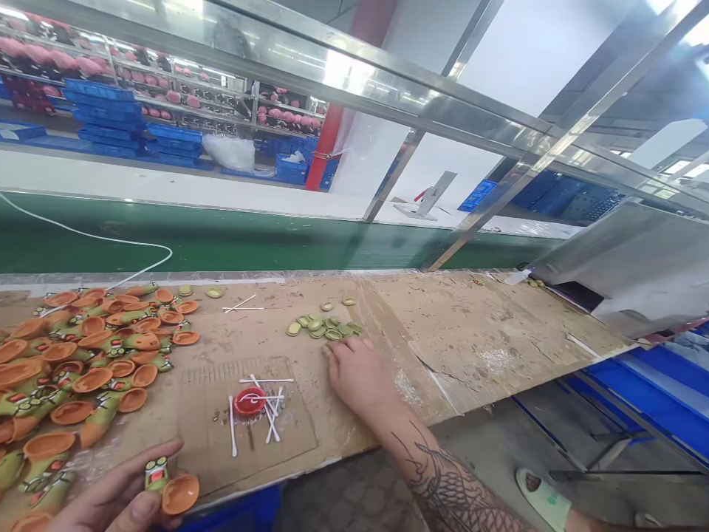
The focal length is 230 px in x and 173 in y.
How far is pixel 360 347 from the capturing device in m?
0.359

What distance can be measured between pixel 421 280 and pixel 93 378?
2.340 ft

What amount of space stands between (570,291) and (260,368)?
45.13 inches

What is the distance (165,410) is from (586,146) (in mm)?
10795

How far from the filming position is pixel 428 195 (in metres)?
1.294

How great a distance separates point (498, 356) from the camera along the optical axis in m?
0.552

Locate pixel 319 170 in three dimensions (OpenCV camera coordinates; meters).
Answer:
(-0.265, -0.942, 1.709)

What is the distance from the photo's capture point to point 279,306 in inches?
18.13

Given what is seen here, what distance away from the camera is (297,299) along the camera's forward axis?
0.491 metres

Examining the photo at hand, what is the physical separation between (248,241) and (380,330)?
0.483 meters

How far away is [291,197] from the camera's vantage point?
1.093 meters

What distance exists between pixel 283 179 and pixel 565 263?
127.41 inches

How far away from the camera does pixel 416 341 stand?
50.4 cm

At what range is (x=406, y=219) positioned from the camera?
1.241 metres

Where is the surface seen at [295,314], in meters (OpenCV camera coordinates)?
(-0.119, 0.129, 0.450)

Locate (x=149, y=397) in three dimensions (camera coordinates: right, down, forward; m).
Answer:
(-0.270, 0.229, 0.267)

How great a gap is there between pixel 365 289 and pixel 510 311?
0.466 m

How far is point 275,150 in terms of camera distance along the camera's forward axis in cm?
431.4
